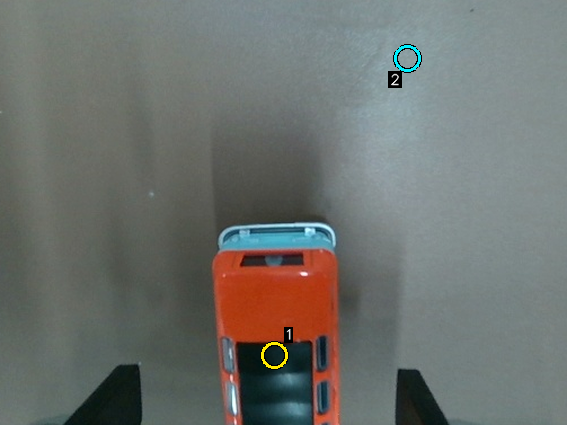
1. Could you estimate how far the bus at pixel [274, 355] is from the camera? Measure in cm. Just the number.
15.7
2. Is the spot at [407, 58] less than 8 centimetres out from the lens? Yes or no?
no
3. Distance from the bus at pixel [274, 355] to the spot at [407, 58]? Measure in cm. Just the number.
13.4
